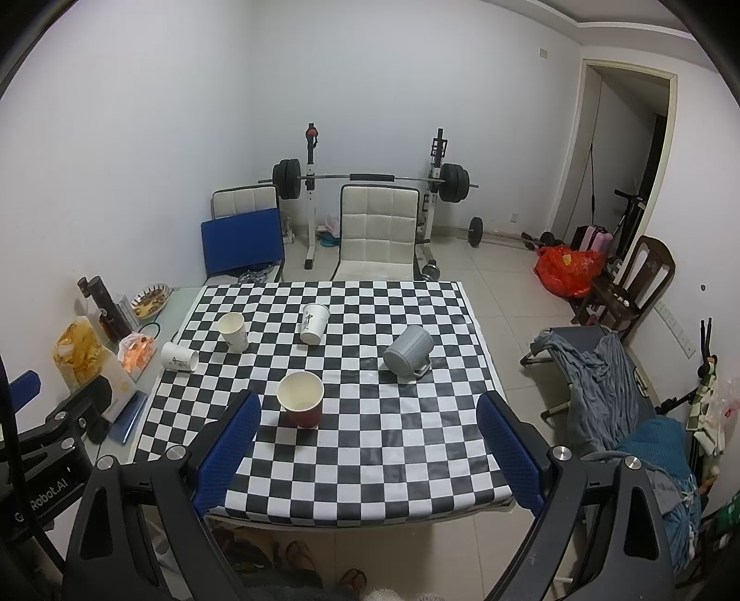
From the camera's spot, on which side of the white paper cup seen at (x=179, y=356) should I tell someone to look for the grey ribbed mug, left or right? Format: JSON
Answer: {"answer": "right"}
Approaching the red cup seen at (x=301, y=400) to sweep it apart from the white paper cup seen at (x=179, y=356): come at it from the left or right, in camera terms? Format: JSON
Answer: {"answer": "left"}
